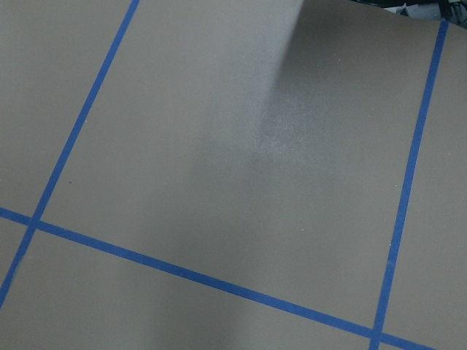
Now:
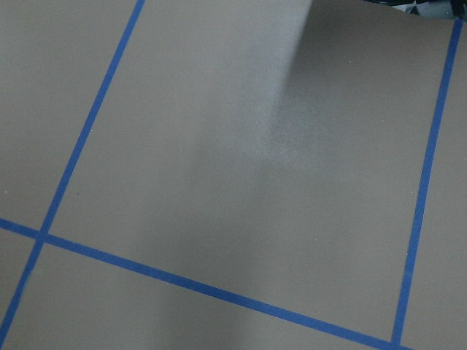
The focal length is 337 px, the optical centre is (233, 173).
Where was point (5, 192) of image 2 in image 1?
[0, 180]
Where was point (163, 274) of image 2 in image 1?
[153, 262]
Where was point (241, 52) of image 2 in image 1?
[234, 48]
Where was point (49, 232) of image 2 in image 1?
[41, 220]
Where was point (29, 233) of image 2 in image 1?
[21, 220]
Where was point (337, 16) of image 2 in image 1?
[327, 15]
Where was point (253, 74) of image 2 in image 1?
[245, 69]
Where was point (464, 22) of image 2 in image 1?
[450, 24]
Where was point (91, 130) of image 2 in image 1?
[86, 121]
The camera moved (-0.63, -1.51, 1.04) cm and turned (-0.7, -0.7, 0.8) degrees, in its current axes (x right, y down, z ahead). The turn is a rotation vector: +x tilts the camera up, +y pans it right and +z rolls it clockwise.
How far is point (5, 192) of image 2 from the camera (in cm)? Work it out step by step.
Same point in image 1: (0, 180)
Lens distortion: small
Corrected for the turn = (0, 180) rotated by (0.7, 0.7, -0.8) degrees = (6, 179)
Parallax in y = 179 - 192 = -13 px
Pixels from centre = 179 - 173 = 6 px
Depth = (focal length * move down - pixels from centre * move ahead) / parallax = (337 * (-1.51) - 6 * 1.04) / (-13) = (-508.87 - 6.24) / (-13) = -515.11 / (-13) = 39.6 cm
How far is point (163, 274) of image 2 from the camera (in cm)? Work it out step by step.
Same point in image 1: (153, 262)
Lens distortion: small
Corrected for the turn = (153, 262) rotated by (0.7, 0.7, -0.8) degrees = (159, 258)
Parallax in y = 258 - 274 = -16 px
Pixels from centre = 258 - 173 = 85 px
Depth = (focal length * move down - pixels from centre * move ahead) / parallax = (337 * (-1.51) - 85 * 1.04) / (-16) = (-508.87 - 88.4) / (-16) = -597.27 / (-16) = 37.3 cm
